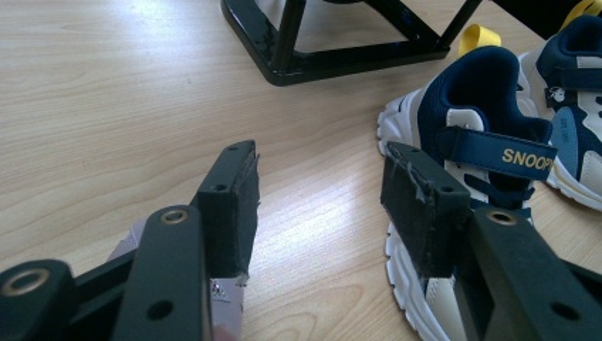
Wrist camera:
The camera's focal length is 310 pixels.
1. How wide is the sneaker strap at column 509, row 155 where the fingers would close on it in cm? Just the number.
2.0
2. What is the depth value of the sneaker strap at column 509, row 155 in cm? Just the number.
16.7
